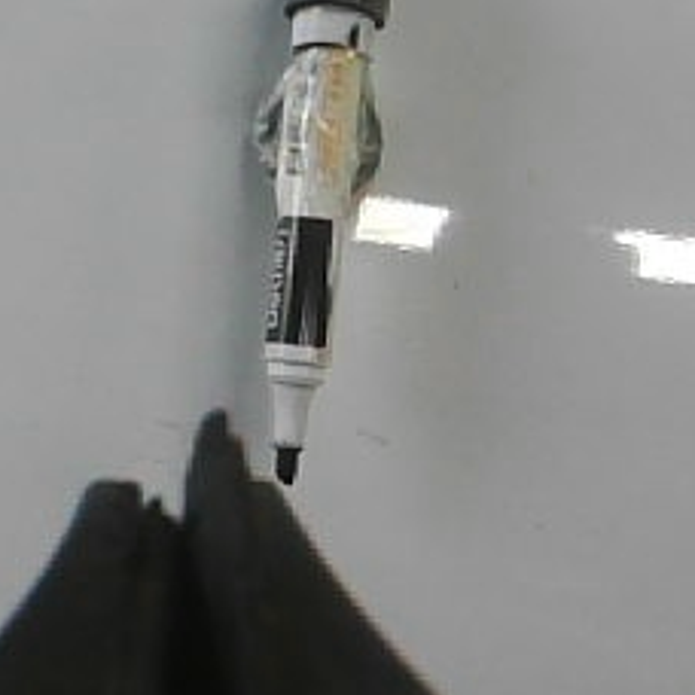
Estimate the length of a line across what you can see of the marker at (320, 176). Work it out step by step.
Real span ≈ 2.1 cm
Edge pixels: (275, 173), (366, 180)
Span in pixels = √((366 - 275)² + (180 - 173)²) = 91 px
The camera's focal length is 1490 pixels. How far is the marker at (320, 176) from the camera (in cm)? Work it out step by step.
Depth = focal length · real span / span in pixels = 1490 · 2.1 / 91 = 34.4 cm
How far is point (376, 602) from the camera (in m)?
0.35
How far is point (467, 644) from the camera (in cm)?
35.2
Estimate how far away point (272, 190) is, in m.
0.36
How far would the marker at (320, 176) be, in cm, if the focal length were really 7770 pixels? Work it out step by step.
Depth = focal length · real span / span in pixels = 7770 · 2.1 / 91 = 179.3 cm
